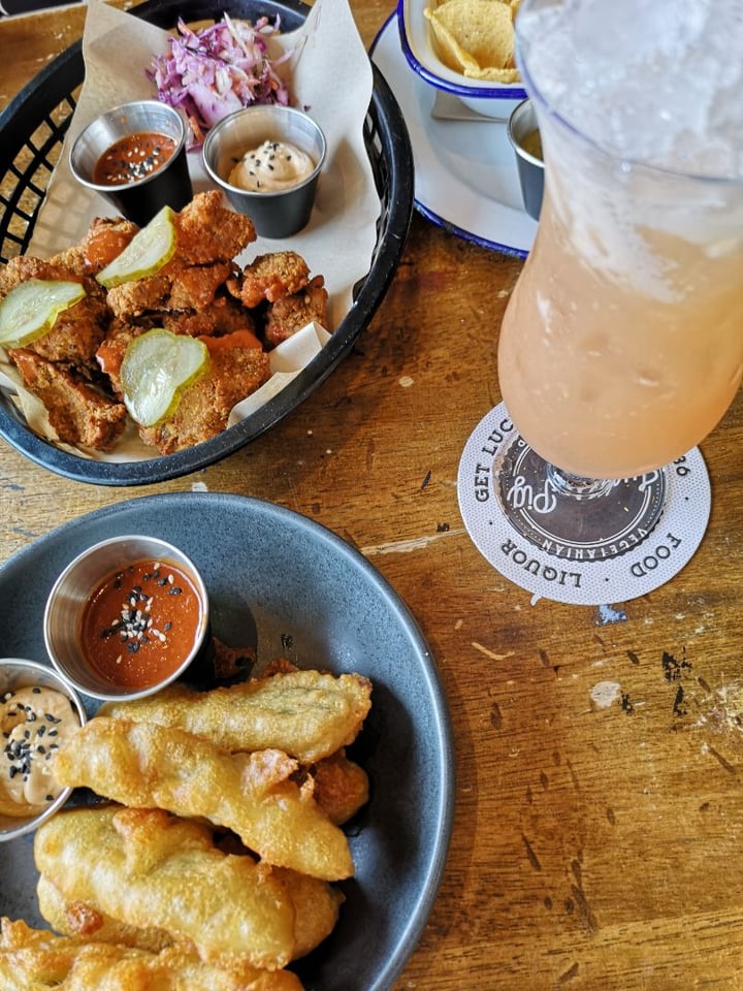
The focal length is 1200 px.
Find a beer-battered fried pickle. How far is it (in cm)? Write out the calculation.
Position in the image: (152, 939)
Opposite edges: (46, 921), (337, 912)
Size in the image = sqrt((337 - 46)**2 + (921 - 912)**2) = 291 px
True size ~ 10.0 cm
Depth = focal length * true size / size in the image = 1200 * 10.0 / 291 = 41.2 cm
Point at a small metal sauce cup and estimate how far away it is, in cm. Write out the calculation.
Position in the image: (78, 599)
Opposite edges: (66, 677), (159, 541)
Size in the image = sqrt((159 - 66)**2 + (677 - 541)**2) = 165 px
True size ~ 6.3 cm
Depth = focal length * true size / size in the image = 1200 * 6.3 / 165 = 45.8 cm
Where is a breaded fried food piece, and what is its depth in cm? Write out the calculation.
Position in the image: (208, 791)
Opposite edges: (72, 737), (347, 842)
Size in the image = sqrt((347 - 72)**2 + (842 - 737)**2) = 294 px
True size ~ 10.0 cm
Depth = focal length * true size / size in the image = 1200 * 10.0 / 294 = 40.8 cm
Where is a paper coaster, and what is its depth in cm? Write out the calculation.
Position in the image: (575, 554)
Opposite edges: (459, 499), (695, 548)
Size in the image = sqrt((695 - 459)**2 + (548 - 499)**2) = 241 px
True size ~ 9.7 cm
Depth = focal length * true size / size in the image = 1200 * 9.7 / 241 = 48.3 cm
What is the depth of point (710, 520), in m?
0.479
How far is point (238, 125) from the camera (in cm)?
59.5
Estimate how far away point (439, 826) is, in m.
0.407
